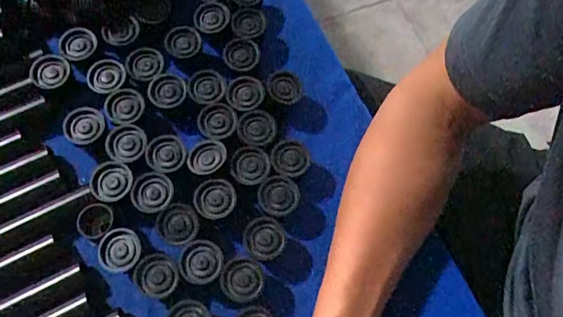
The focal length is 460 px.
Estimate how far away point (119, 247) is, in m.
0.364
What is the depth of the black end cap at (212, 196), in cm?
38.8
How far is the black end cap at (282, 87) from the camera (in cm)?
43.2
